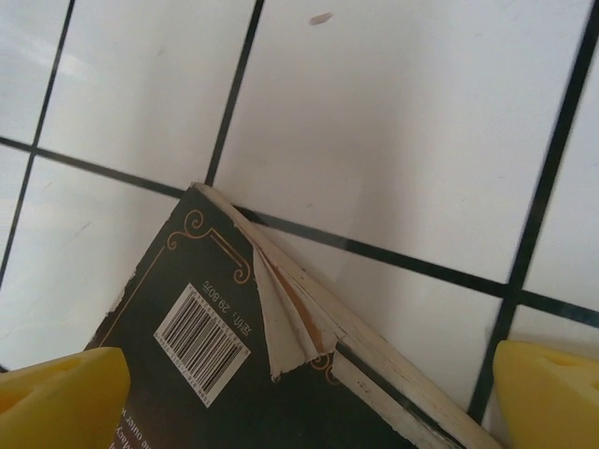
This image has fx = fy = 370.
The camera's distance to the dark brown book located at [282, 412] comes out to 10.2 cm.
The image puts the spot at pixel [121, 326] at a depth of 12.9 cm.
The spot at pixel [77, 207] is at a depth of 15.6 cm.
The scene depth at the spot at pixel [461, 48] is 10.3 cm.
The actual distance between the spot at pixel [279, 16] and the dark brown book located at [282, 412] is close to 12.6 cm.
